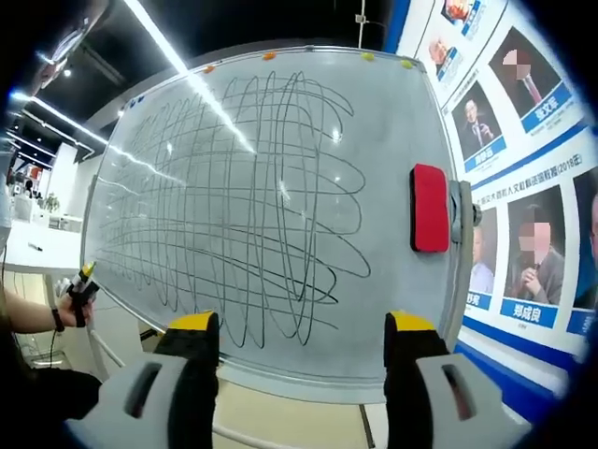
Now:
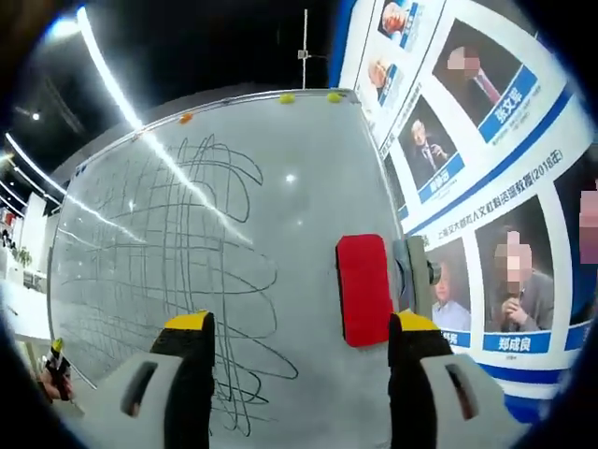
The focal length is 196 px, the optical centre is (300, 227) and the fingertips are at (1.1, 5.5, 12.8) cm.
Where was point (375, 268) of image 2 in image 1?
[438, 194]
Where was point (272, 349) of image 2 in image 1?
[353, 245]
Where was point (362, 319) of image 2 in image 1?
[428, 228]
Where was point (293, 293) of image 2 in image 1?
[377, 200]
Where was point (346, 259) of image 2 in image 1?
[418, 181]
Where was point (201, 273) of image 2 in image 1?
[296, 175]
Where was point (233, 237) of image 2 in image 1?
[328, 149]
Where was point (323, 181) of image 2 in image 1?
[401, 124]
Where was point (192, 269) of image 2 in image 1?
[287, 171]
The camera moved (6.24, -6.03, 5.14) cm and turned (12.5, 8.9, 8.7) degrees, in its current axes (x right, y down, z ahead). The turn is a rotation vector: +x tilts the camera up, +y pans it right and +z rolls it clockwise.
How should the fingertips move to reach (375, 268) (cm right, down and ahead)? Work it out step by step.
In image 1: (438, 194)
Lens distortion: too large to triangulate
Estimated depth: about 17.9 cm
Right of the camera: about 7.3 cm
Down from the camera: about 4.1 cm
From the fingertips = (right, down, depth) - fingertips = (7.3, 4.1, 17.9) - (1.1, 5.5, 12.8) = (6.2, -1.4, 5.1) cm
Between the fingers? no
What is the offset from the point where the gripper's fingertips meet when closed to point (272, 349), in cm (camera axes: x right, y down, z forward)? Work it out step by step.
In image 1: (353, 245)
Lens distortion: too large to triangulate
Estimated depth: about 17.2 cm
Right of the camera: about -2.9 cm
Down from the camera: about 12.5 cm
From the fingertips = (right, down, depth) - fingertips = (-2.9, 12.5, 17.2) - (1.1, 5.5, 12.8) = (-4.0, 7.0, 4.4) cm
Between the fingers? no
